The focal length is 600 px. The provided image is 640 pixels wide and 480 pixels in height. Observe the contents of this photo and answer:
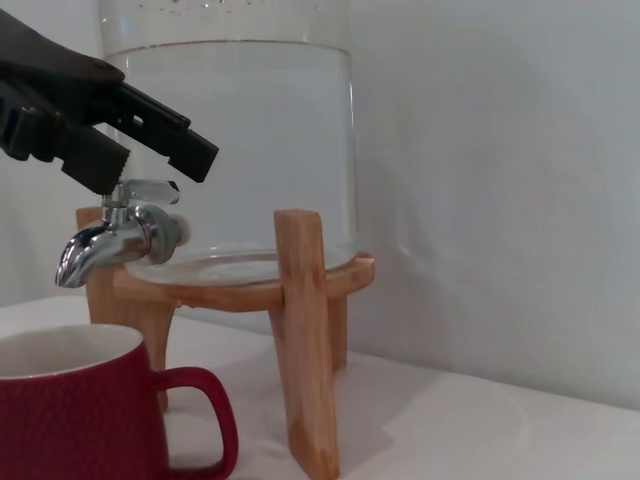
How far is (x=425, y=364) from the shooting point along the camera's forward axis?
0.50 meters

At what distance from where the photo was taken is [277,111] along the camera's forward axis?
33.5 centimetres

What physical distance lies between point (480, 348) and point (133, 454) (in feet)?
0.93

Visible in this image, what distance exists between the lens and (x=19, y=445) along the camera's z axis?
0.25 meters

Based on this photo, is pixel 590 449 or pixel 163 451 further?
pixel 590 449

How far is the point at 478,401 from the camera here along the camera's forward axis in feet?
1.42

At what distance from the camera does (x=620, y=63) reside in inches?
14.77

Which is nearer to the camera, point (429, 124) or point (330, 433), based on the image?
point (330, 433)

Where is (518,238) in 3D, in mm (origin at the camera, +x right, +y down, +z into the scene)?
(137, -3, 436)

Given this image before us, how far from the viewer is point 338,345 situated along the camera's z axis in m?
0.49

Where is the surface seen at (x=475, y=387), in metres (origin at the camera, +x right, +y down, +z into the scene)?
(0.112, 0.109, 0.459)

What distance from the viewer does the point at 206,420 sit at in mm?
416

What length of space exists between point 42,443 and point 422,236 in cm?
31.2

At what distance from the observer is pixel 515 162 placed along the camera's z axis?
426mm

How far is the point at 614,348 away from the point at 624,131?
0.473ft

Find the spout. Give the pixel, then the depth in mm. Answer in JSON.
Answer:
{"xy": [95, 245], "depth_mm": 313}

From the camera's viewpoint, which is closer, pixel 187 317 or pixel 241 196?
pixel 241 196

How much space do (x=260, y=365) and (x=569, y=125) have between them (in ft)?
1.01
